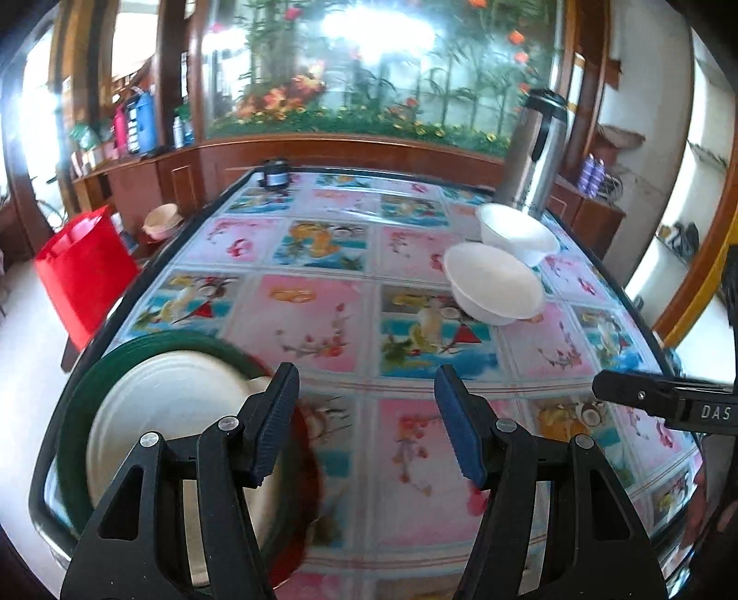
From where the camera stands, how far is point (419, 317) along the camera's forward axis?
305mm

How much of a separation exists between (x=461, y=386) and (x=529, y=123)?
0.566 m

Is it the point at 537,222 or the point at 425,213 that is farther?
the point at 425,213

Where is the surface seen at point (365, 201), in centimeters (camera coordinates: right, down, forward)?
(0.0, -19.1, 52.1)

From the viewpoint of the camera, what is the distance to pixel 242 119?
42.16 inches

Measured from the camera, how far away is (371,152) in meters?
1.168

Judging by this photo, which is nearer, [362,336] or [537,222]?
[362,336]

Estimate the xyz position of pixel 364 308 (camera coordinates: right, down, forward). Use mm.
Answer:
(-2, 7, 307)

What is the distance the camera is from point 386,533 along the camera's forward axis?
0.146 metres

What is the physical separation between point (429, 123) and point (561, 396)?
1.302 m

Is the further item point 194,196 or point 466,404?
point 194,196

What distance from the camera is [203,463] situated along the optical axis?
0.183 ft

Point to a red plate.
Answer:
[307,471]

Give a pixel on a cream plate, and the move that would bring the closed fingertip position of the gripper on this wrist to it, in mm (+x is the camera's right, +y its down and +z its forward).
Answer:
(175, 406), offset (-126, 35, 19)

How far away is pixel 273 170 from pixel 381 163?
0.827 meters

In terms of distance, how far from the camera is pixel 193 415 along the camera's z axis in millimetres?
151

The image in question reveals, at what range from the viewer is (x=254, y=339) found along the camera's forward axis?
26.3 cm

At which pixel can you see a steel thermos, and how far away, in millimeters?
(531, 153), 433 millimeters

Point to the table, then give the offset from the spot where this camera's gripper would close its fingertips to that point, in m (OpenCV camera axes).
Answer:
(323, 296), offset (-0.047, -0.041, 0.186)

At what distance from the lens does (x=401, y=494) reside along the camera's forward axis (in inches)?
6.65

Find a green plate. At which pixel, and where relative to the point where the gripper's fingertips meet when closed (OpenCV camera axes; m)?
(152, 344), offset (-0.148, -0.005, 0.026)

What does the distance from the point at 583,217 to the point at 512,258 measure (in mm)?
1332

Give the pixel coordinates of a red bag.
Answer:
(81,273)
